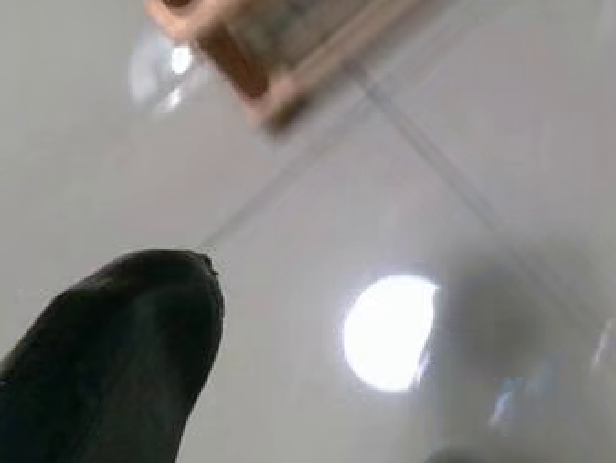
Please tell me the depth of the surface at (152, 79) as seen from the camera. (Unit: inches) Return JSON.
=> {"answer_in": 31}
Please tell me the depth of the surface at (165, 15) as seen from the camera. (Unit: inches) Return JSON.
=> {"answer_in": 18}
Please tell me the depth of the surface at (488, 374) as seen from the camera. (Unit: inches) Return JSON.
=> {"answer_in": 26}
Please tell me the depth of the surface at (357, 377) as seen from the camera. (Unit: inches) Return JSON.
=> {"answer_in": 27}
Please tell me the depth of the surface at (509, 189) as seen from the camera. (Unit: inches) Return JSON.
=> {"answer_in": 26}
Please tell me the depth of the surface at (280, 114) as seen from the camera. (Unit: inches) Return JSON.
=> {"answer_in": 29}
